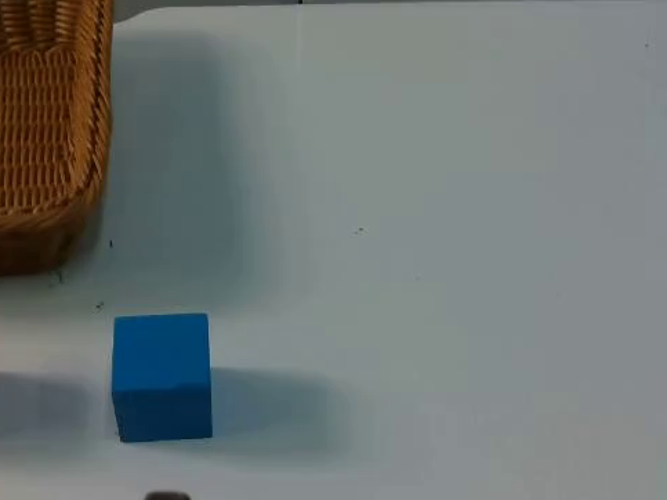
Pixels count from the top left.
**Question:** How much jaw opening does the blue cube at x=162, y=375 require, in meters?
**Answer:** 0.050 meters.

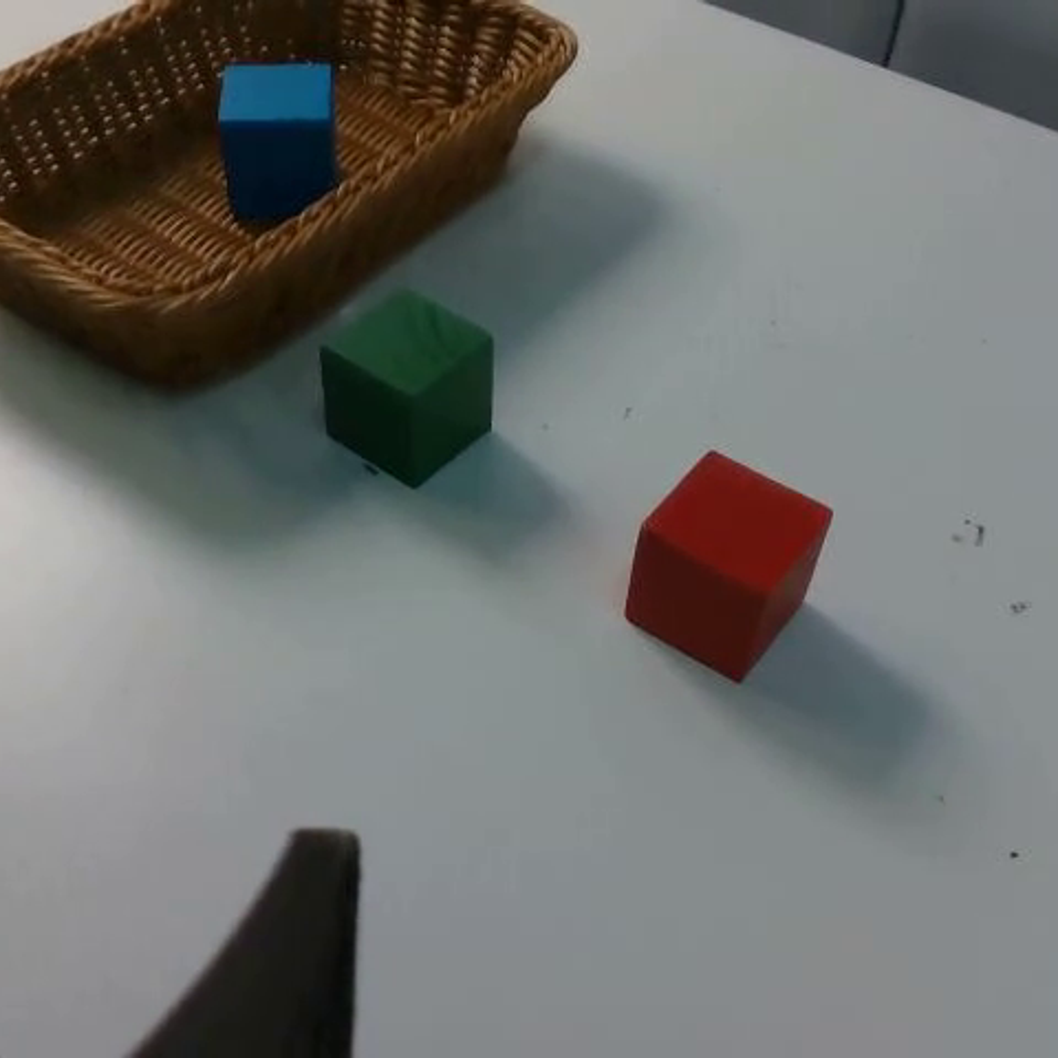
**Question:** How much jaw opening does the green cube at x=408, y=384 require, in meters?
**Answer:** 0.080 meters.

